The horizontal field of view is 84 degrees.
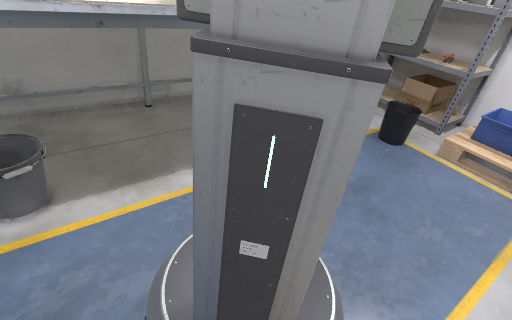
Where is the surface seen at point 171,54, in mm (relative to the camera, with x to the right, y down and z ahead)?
(-655, -818, 2214)

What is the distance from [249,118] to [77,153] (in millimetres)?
1602

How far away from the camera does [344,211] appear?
146.3cm

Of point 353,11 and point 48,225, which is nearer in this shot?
point 353,11

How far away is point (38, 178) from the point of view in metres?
1.179

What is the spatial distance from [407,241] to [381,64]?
1.290 m

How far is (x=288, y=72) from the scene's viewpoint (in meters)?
0.304

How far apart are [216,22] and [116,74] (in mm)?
2056

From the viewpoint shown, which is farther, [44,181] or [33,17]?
[44,181]

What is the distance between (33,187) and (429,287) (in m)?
1.654

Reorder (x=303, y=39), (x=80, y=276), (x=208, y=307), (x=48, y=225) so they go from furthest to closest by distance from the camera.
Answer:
1. (x=48, y=225)
2. (x=80, y=276)
3. (x=208, y=307)
4. (x=303, y=39)

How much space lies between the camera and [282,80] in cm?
31.0

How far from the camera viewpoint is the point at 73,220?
1208 millimetres

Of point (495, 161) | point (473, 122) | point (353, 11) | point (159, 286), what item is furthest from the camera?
point (473, 122)

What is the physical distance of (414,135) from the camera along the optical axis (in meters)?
2.343

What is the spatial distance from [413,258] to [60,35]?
2302 mm

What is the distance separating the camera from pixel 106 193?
53.71 inches

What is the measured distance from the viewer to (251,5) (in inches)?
11.40

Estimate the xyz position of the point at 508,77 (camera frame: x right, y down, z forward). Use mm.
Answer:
(2031, -664, 2296)

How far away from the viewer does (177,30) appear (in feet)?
7.045

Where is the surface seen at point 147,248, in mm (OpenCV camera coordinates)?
(-432, 353, 1138)

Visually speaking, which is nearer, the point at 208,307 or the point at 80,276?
the point at 208,307

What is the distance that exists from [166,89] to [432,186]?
2.045 meters
